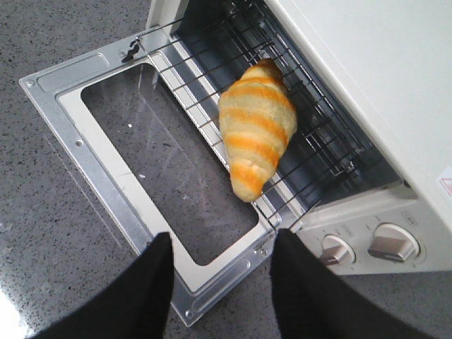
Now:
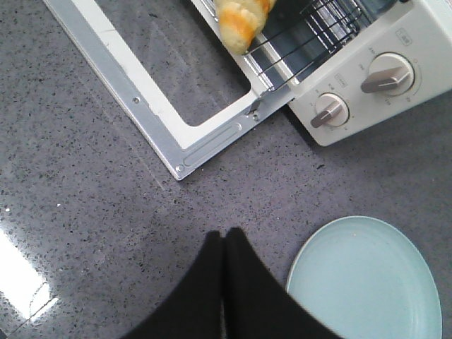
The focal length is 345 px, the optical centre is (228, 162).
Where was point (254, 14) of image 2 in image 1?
[265, 169]
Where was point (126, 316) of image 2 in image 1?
out of view
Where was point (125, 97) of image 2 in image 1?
[138, 242]
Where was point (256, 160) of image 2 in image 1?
[263, 287]
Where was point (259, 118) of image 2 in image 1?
[267, 252]
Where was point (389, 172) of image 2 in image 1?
[394, 289]
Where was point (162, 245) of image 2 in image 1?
out of view
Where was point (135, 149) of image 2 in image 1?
hidden
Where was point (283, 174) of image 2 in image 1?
hidden
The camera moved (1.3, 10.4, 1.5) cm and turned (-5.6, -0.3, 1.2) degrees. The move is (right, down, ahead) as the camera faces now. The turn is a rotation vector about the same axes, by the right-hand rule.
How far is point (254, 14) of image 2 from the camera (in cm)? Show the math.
Same point in image 1: (265, 169)
Lens distortion: small
Without the rotation = (265, 169) rotated by (5.6, 0.3, -1.2) degrees = (267, 134)
Parallax in y = 134 − 14 = 120 px
Pixels from centre = 134 − 162 = -28 px
Depth = (focal length × move down − pixels from centre × move ahead) ÷ parallax = (345 × 10.4 − (-28) × 1.5) ÷ 120 = (3588 − (-42)) ÷ 120 = 3630 ÷ 120 = 30.2 cm
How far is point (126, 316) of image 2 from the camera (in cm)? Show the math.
Same point in image 1: out of view, so can't triangulate
Depth ≈ 30.2 cm
